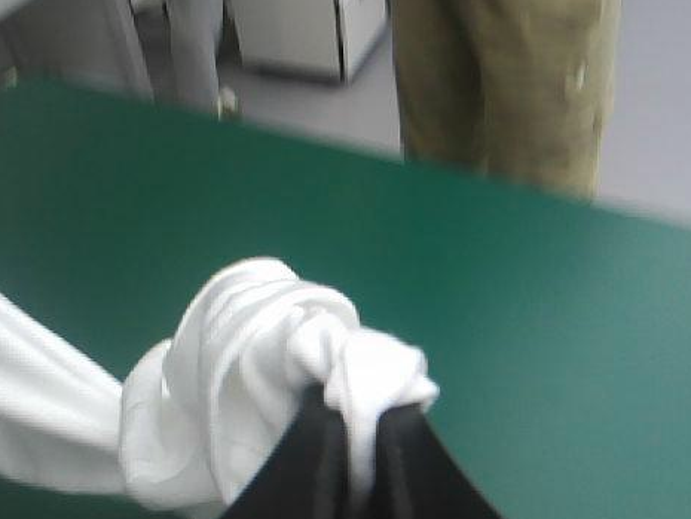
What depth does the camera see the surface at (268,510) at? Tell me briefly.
Close to 8.2 cm.

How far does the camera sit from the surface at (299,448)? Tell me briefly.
Roughly 9.6 cm from the viewpoint.

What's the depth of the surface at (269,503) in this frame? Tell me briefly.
That's 8.3 cm.

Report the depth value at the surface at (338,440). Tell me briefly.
Maybe 9.9 cm.

